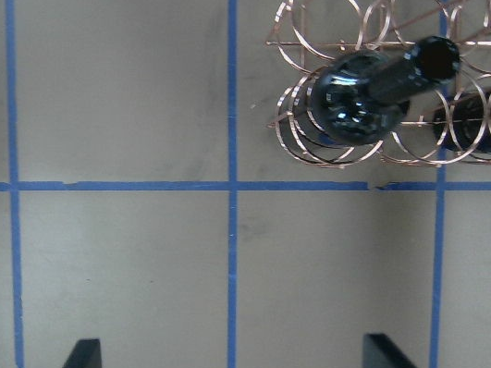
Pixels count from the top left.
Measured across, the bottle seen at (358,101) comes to 6 cm.
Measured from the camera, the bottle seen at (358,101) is 30 cm away.
